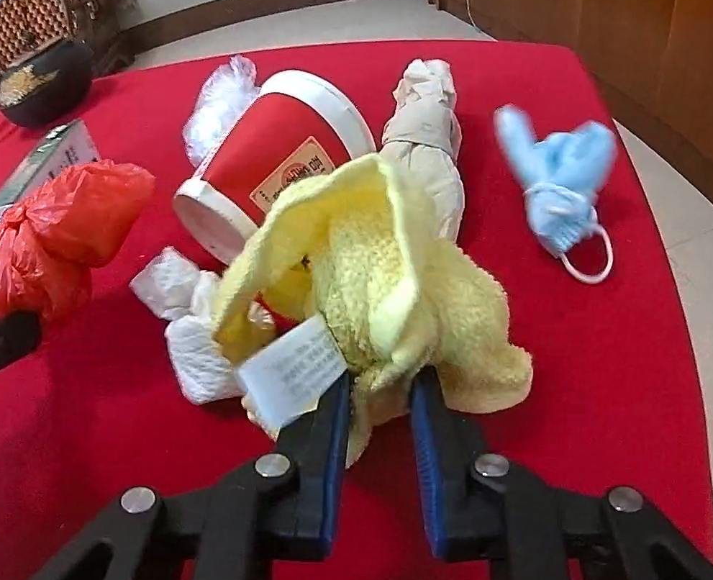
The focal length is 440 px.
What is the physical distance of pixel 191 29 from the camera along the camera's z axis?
2.183m

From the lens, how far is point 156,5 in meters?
2.009

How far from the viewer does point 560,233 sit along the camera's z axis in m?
0.179

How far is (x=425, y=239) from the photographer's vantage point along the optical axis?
4.25 inches

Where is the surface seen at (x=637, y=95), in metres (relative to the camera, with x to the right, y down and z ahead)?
(0.770, -0.528, 0.947)

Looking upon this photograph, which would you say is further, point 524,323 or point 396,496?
point 524,323

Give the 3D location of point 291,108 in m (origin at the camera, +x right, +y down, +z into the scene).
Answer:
(-0.030, -0.082, 0.188)

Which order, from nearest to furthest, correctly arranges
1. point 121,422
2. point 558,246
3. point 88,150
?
point 121,422
point 558,246
point 88,150

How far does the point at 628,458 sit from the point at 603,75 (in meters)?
1.327

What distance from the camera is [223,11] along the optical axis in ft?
7.059

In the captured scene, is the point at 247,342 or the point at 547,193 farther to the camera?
the point at 547,193

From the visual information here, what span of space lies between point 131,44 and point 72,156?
2610 mm

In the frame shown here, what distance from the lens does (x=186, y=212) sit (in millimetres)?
187

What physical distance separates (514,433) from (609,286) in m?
0.083

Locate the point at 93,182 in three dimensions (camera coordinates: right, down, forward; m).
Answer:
(-0.106, -0.041, 0.151)

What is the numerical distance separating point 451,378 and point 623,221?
148 millimetres

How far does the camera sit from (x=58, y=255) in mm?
148

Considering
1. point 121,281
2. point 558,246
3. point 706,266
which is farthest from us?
point 706,266

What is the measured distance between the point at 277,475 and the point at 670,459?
13.3 centimetres

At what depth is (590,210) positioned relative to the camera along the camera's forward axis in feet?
0.567

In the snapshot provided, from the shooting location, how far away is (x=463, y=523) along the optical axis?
0.066 m

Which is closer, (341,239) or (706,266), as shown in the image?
(341,239)

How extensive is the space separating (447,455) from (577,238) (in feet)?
0.441
